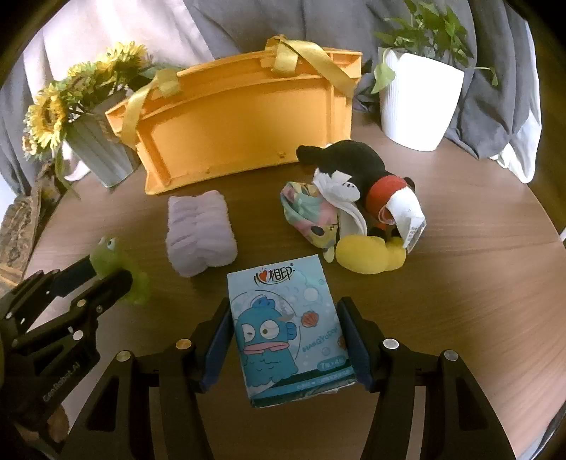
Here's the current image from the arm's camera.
distance from the plush mouse toy seen at x=357, y=177 to the wood-grain table seen at x=460, y=283 is roughly 5.3 in
The range from the camera to the plush mouse toy seen at x=357, y=177 is 6.4 in.
The glossy printed tissue pack seen at x=288, y=327 lies at a distance from the fluffy ribbed lilac towel seen at x=201, y=236 of about 4.0 in.
Looking at the wood-grain table seen at x=460, y=283 and the matt orange plastic basket seen at x=241, y=124, the camera sits closer to the wood-grain table.
